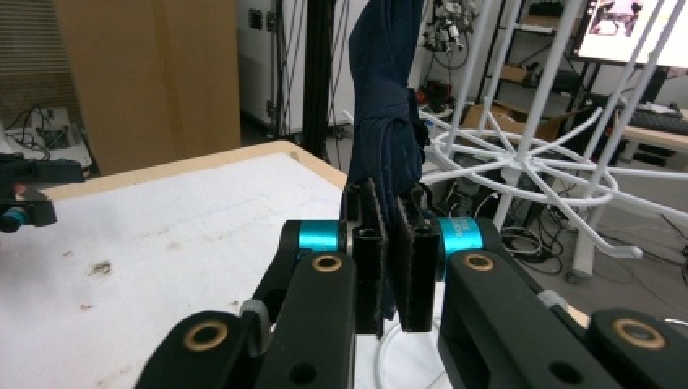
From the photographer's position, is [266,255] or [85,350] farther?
[266,255]

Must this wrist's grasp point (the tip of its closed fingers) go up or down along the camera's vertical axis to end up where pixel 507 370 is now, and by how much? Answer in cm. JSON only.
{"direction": "down", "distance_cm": 1.8}

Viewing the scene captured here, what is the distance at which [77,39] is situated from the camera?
1.460 m

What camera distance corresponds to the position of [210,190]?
54.0cm

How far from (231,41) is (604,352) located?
7.047 ft

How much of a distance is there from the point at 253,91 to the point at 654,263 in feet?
7.703

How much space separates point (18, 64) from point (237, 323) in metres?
2.316

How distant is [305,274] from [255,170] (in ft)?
1.862

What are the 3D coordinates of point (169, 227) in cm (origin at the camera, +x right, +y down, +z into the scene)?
(-22.3, 4.3, 45.1)

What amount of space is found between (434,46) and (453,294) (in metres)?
3.042

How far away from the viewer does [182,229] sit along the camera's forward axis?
45.1cm

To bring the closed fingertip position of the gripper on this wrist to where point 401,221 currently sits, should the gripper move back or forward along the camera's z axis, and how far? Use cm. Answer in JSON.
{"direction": "back", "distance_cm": 2.3}

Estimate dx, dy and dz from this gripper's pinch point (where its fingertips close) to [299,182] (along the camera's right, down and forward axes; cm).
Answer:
(-8.2, -2.6, 47.5)

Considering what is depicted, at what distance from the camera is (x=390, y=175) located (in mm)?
104

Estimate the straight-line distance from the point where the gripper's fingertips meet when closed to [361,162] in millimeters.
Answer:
17

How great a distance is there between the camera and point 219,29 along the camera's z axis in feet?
6.060

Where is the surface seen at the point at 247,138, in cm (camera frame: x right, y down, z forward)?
(-62.7, -36.2, 230.2)

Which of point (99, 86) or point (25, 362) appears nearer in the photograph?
point (25, 362)

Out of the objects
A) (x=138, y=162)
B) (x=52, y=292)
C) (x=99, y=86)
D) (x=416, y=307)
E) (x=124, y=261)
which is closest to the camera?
(x=416, y=307)

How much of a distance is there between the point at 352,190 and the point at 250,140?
229.0 cm

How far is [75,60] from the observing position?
148.9 centimetres

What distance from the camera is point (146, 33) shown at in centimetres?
161.5

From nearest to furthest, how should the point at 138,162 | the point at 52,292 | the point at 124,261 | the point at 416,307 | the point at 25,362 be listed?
the point at 416,307 < the point at 25,362 < the point at 52,292 < the point at 124,261 < the point at 138,162

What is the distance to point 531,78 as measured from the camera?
2689 millimetres

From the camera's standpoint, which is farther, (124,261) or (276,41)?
(276,41)

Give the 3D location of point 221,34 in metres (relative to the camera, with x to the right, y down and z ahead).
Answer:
(-0.647, -0.845, 1.861)

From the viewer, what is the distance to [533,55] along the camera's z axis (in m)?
2.907
